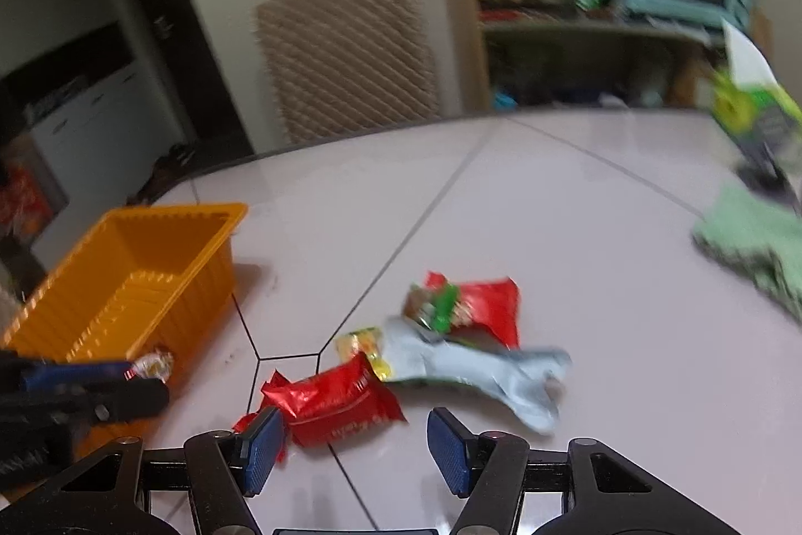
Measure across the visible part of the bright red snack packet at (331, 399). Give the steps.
Physical span ≈ 3.6 cm
Edges: (322, 372), (343, 436)
Span in the image = √((343 − 322)² + (436 − 372)²) = 67 px
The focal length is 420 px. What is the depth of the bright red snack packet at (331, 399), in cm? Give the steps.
Distance from the camera = focal length × physical span ÷ span in the image = 420 × 3.6 ÷ 67 = 22.6 cm
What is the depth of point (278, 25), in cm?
87.0
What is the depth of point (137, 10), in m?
2.089
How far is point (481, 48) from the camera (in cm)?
72.9
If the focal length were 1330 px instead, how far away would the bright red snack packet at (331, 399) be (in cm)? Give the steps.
Distance from the camera = focal length × physical span ÷ span in the image = 1330 × 3.6 ÷ 67 = 71.5 cm
